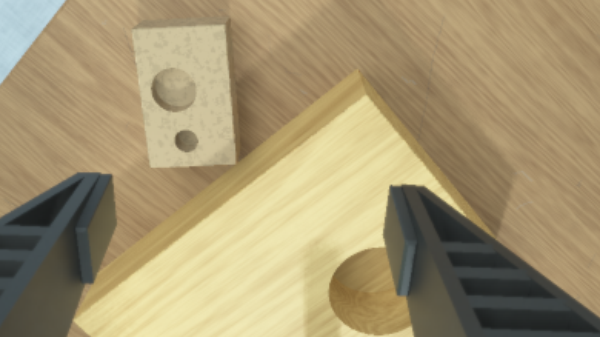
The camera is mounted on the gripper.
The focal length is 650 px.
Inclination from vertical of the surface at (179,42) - 90°
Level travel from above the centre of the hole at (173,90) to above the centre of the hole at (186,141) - 26 mm
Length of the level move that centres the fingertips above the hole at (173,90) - 62 mm
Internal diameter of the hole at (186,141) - 12 mm
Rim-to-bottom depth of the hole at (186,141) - 10 mm
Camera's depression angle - 67°
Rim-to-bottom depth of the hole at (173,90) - 10 mm
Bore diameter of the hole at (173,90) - 22 mm
